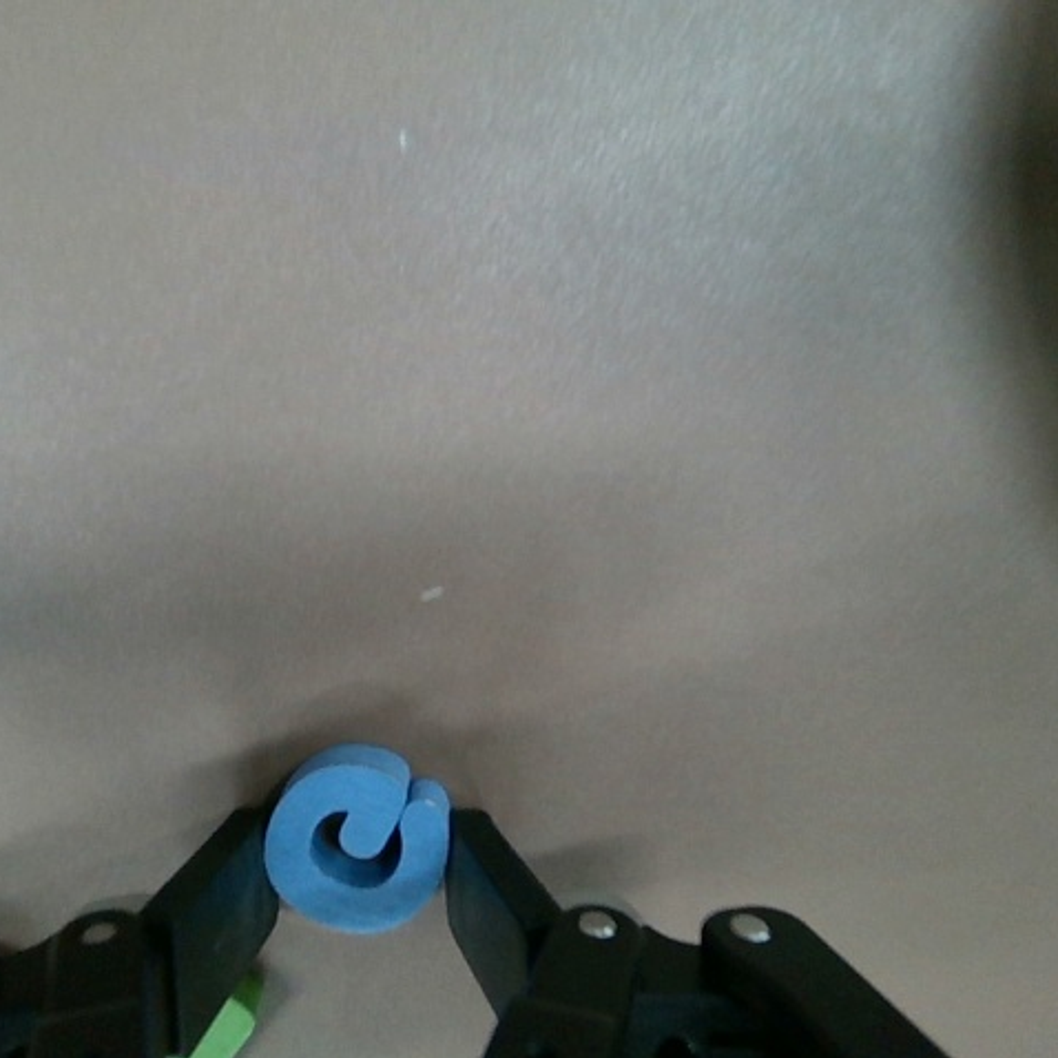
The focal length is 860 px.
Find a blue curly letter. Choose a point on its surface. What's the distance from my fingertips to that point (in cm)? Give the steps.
Where the fingertips would meet: at (360, 846), depth ≈ 16.4 cm
Blue curly letter: at (357, 837), depth ≈ 14.4 cm
Ahead = object depth − fingertip depth = 14.4 − 16.4 = -2.0 cm
Right of the fingertips ≈ 0.1 cm
Down from the fingertips ≈ -0.9 cm
Straight-line distance = √(ahead² + right² + down²) = √((-2.0)² + 0.1² + (-0.9)²) = 2.2 cm
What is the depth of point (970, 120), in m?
0.127
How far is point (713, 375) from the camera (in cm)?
13.6
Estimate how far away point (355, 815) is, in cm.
14.3
